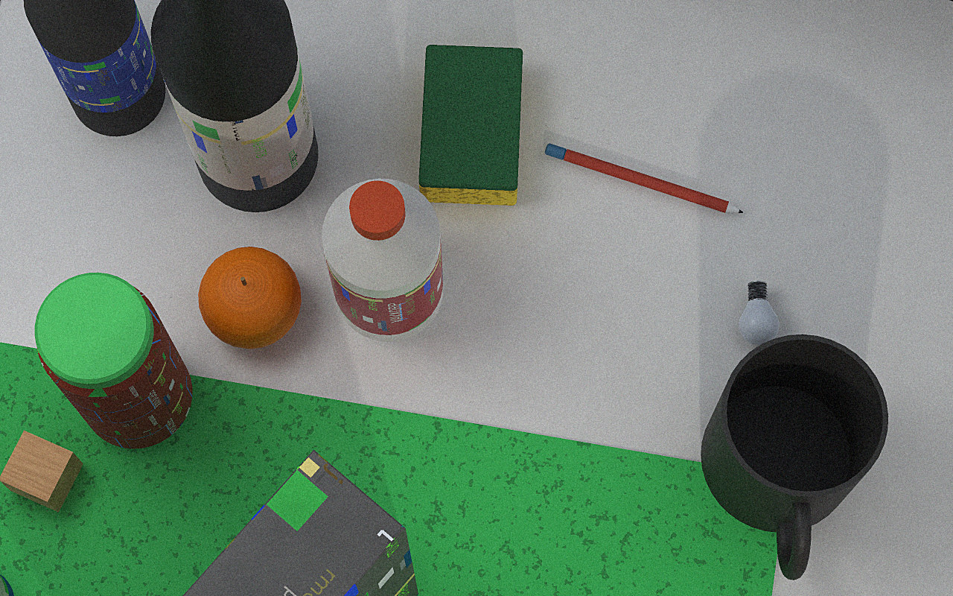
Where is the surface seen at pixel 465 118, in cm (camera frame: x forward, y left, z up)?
(123.5, 0.7, 11.0)

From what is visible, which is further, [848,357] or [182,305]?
[182,305]

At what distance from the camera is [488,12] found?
1.29 meters

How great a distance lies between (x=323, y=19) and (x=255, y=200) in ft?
0.45

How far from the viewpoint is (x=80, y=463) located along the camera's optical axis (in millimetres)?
1199

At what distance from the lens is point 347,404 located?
47.89 inches

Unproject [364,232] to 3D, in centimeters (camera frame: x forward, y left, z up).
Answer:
(109.4, 6.1, 3.5)

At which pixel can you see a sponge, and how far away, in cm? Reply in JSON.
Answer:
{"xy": [470, 124], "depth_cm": 123.4}

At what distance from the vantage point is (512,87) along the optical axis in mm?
1241

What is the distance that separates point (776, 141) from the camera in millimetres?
1266

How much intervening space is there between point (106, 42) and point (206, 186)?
142mm

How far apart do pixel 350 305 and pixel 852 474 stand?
30.9cm

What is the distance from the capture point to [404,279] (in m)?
1.13

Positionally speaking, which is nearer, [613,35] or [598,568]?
[598,568]

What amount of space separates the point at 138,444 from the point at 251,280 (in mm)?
119

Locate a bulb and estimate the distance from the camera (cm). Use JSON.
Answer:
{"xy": [758, 316], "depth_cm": 120.8}

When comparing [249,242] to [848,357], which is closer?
[848,357]

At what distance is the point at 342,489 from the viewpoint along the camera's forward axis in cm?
98.3

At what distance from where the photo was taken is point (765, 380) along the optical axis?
3.932ft
